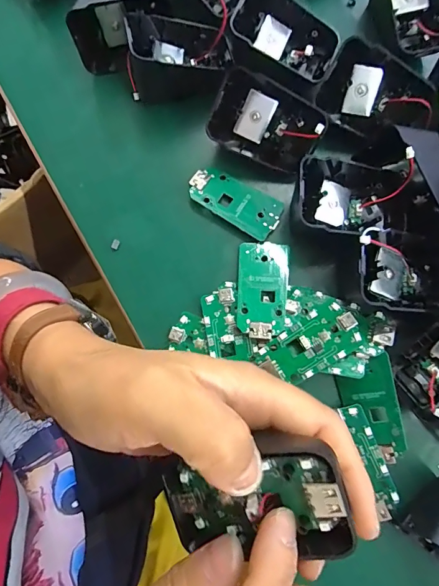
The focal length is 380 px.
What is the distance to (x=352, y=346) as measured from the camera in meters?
0.218

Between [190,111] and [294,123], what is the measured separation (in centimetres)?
7.5

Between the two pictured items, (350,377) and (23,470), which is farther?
(23,470)

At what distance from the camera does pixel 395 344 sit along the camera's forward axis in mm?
221

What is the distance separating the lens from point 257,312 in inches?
9.08

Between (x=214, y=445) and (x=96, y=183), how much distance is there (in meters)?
0.209

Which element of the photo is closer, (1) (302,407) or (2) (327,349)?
(1) (302,407)

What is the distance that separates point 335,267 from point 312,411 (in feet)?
0.415

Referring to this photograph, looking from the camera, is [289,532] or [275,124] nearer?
[289,532]

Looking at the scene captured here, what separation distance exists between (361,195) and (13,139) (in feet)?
1.510

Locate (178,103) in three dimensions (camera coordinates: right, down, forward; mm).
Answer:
(-29, -135, 268)

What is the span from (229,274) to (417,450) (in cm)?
15.6

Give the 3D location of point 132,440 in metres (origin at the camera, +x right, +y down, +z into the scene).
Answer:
(-0.029, 0.050, 0.127)

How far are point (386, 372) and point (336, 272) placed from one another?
2.78 inches

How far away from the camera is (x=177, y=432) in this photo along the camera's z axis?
114 mm

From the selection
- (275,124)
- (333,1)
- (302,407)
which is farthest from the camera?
(333,1)

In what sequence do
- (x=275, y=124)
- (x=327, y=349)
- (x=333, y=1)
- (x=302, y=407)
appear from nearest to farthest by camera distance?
(x=302, y=407) < (x=327, y=349) < (x=275, y=124) < (x=333, y=1)

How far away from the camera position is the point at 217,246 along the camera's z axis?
0.249m

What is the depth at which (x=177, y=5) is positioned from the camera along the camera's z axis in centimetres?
25.1

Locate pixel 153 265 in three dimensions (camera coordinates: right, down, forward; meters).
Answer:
(-0.044, -0.018, 0.248)

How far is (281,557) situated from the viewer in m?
0.126

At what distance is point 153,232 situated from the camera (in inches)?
9.88

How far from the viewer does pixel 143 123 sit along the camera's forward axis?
0.268 metres
